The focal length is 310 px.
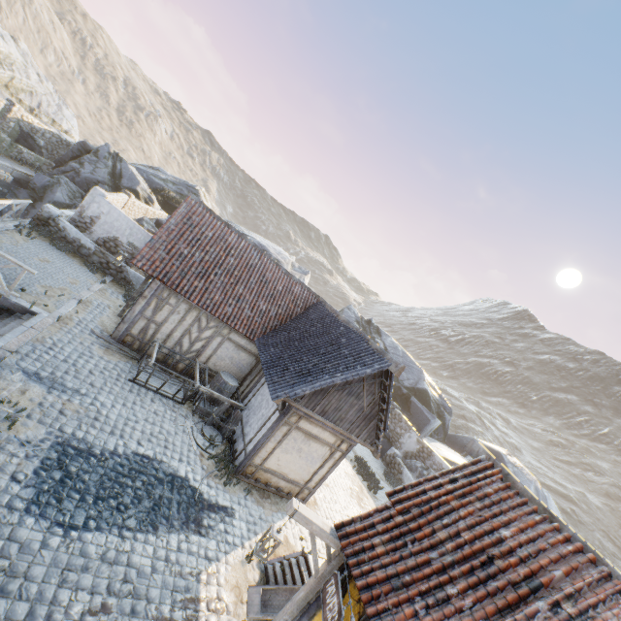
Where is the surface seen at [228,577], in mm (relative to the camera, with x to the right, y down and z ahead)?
(-1849, 6030, 7004)

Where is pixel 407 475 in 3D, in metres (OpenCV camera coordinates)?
(5.98, 10.25, 19.23)

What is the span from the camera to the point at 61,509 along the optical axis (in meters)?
5.89

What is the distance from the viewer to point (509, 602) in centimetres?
471

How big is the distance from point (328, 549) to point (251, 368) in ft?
27.2

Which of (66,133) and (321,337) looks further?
(66,133)

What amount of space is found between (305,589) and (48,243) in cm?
1715

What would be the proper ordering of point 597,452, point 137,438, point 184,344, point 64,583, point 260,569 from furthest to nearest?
point 597,452 > point 184,344 > point 137,438 > point 260,569 > point 64,583

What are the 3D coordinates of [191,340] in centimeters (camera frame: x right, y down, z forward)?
(-471, 117, 1231)

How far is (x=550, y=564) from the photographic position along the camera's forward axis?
16.4 feet

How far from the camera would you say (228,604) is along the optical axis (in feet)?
21.4

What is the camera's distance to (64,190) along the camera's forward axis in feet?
68.4

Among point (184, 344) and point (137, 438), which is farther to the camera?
point (184, 344)

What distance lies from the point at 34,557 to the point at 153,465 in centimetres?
312

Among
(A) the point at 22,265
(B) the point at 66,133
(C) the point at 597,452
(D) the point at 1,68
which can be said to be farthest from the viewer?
(C) the point at 597,452

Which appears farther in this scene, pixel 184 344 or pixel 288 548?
pixel 184 344

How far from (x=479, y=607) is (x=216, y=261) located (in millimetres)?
12429

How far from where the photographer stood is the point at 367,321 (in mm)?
32844

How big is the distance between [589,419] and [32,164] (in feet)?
337

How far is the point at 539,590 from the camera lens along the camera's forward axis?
477 cm

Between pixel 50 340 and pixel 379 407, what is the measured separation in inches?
418

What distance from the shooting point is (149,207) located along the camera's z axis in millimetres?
24453

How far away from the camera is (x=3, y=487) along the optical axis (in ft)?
18.3
